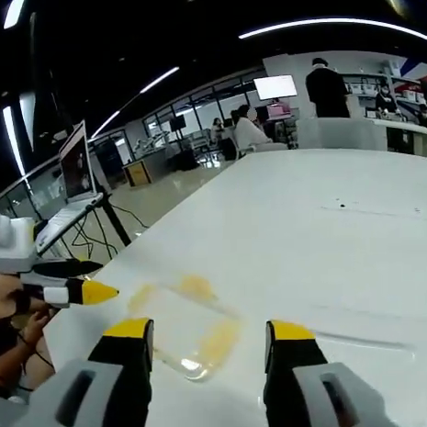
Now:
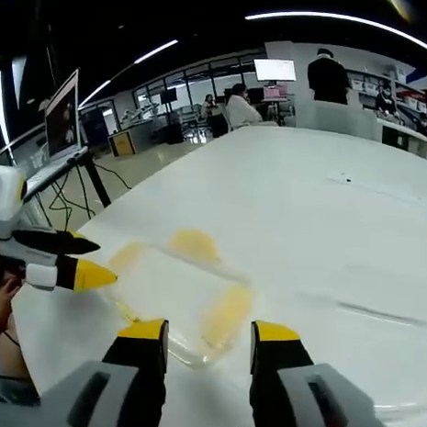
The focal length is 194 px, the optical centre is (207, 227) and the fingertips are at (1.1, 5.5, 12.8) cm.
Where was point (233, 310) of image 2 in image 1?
[226, 338]
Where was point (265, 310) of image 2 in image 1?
[252, 338]
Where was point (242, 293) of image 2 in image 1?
[234, 325]
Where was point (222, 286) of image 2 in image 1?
[219, 319]
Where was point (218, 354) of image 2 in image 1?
[213, 372]
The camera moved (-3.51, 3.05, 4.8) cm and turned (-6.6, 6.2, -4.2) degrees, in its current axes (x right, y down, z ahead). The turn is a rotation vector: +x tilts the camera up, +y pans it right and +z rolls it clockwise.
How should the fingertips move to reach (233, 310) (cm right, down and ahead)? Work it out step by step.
Same point in image 1: (226, 338)
Lens distortion: large, but it mostly cancels out here
Without the rotation = (226, 338) rotated by (6.6, -6.2, 4.2) degrees = (198, 310)
Parallax in x = 198 − 233 = -35 px
Pixels from centre = 198 − 207 = -9 px
Depth = (focal length × move right − pixels from centre × move ahead) ÷ parallax = (194 × (-3.51) − (-9) × 4.8) ÷ (-35) = (-680.94 − (-43.2)) ÷ (-35) = -637.74 ÷ (-35) = 18.2 cm
Right of the camera ≈ 2.6 cm
Down from the camera ≈ 8.3 cm
From the fingertips = (right, down, depth) − fingertips = (2.6, 8.3, 18.2) − (1.1, 5.5, 12.8) = (1.5, 2.8, 5.4) cm
If I closed now, would that point be between the fingertips? no
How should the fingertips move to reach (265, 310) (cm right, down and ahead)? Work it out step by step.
Same point in image 1: (252, 338)
Lens distortion: large, but it mostly cancels out here
Without the rotation = (252, 338) rotated by (6.6, -6.2, 4.2) degrees = (222, 311)
Parallax in x = 222 − 265 = -43 px
Pixels from centre = 222 − 207 = 15 px
Depth = (focal length × move right − pixels from centre × move ahead) ÷ parallax = (194 × (-3.51) − 15 × 4.8) ÷ (-43) = (-680.94 − 72) ÷ (-43) = -752.94 ÷ (-43) = 17.5 cm
Right of the camera ≈ 5.8 cm
Down from the camera ≈ 8.3 cm
From the fingertips = (right, down, depth) − fingertips = (5.8, 8.3, 17.5) − (1.1, 5.5, 12.8) = (4.7, 2.8, 4.7) cm
If I closed now, would that point be between the fingertips? no
